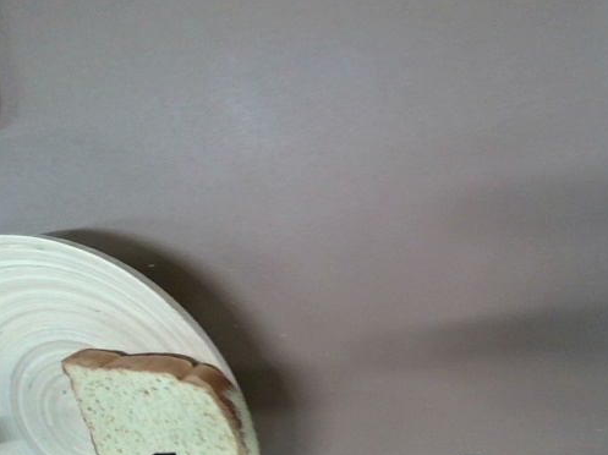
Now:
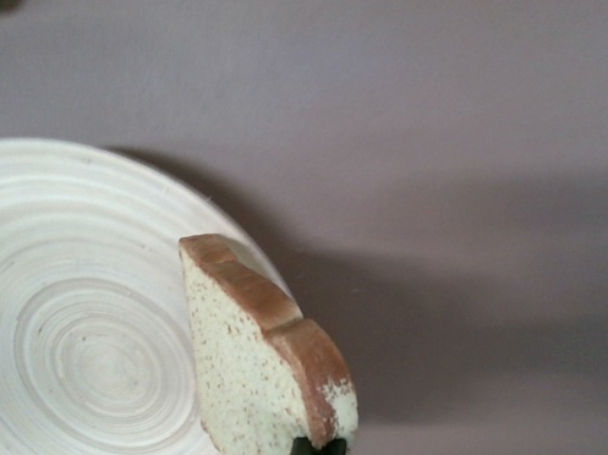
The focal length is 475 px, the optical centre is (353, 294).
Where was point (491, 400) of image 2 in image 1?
[420, 428]
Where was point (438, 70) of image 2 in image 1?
[323, 140]
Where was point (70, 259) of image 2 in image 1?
[45, 326]
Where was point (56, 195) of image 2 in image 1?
[25, 275]
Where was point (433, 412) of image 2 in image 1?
[370, 442]
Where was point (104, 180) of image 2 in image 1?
[57, 261]
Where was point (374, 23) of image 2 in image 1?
[265, 108]
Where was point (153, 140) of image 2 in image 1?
[103, 221]
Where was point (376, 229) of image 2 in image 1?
[293, 280]
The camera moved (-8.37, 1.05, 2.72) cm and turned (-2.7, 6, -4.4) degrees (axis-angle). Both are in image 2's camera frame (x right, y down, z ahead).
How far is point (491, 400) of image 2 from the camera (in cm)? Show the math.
Match in image 1: (420, 428)
Lens distortion: small
Corrected for the turn = (420, 428) rotated by (2.7, -6, 4.4) degrees = (360, 406)
Parallax in x = 360 - 491 = -131 px
Pixels from centre = 360 - 353 = 7 px
Depth = (focal length * move right - pixels from centre * move ahead) / parallax = (475 * (-8.37) - 7 * 2.72) / (-131) = (-3975.75 - 19.04) / (-131) = -3994.79 / (-131) = 30.5 cm
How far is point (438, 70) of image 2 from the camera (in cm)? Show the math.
Match in image 1: (323, 140)
Lens distortion: small
Corrected for the turn = (323, 140) rotated by (2.7, -6, 4.4) degrees = (285, 109)
Parallax in x = 285 - 438 = -153 px
Pixels from centre = 285 - 353 = -68 px
Depth = (focal length * move right - pixels from centre * move ahead) / parallax = (475 * (-8.37) - (-68) * 2.72) / (-153) = (-3975.75 - (-184.96)) / (-153) = -3790.79 / (-153) = 24.8 cm
